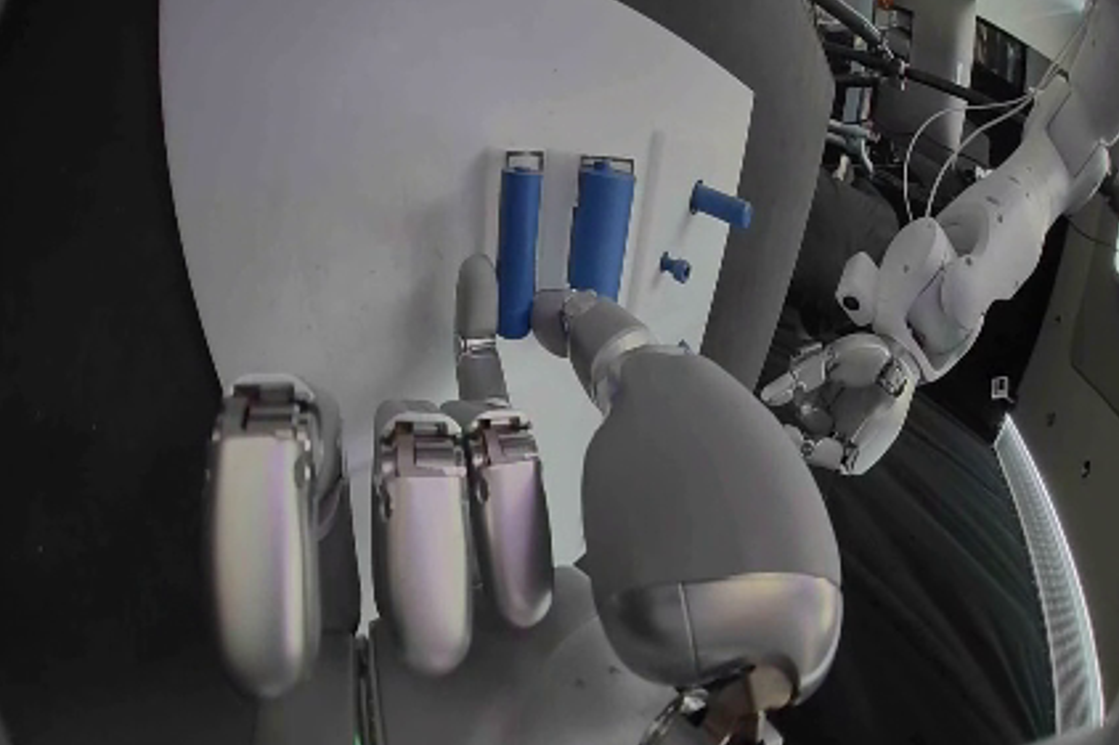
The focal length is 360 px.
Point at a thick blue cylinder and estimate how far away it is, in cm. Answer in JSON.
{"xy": [600, 221], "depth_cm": 15.3}
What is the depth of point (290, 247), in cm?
9.8
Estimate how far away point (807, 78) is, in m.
0.367
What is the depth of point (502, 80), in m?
0.127
